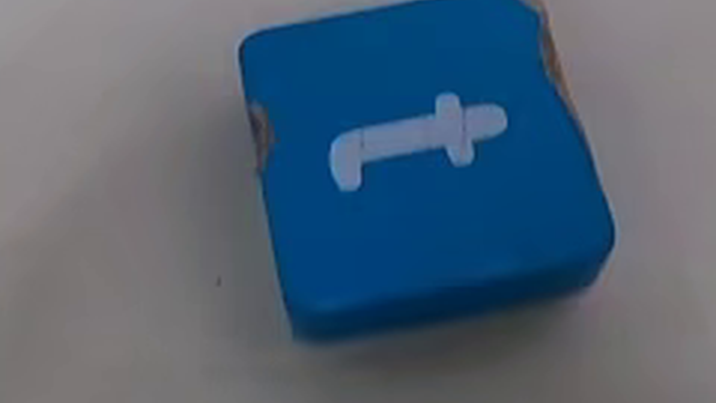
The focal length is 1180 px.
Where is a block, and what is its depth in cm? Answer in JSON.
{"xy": [425, 156], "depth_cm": 10.6}
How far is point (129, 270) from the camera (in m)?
0.12
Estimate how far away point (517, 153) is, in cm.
10.5
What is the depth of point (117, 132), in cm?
12.2
